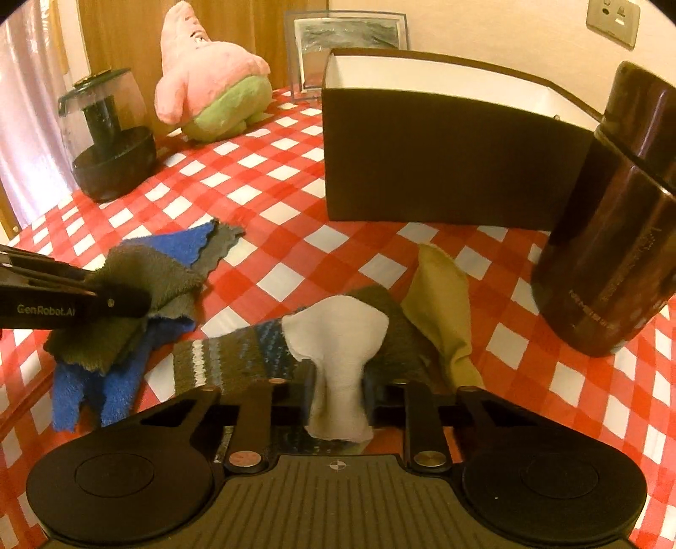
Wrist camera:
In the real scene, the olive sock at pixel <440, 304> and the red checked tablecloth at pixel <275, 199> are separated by 7.8 inches, point to point.
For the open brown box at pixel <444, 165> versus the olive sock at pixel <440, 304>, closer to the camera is the olive sock.
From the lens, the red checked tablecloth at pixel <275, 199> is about 11.7 inches away.
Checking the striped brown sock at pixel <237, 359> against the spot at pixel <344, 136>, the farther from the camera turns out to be the spot at pixel <344, 136>.
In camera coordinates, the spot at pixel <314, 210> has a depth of 11.2 inches.
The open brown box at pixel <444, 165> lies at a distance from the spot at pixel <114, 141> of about 15.1 inches.
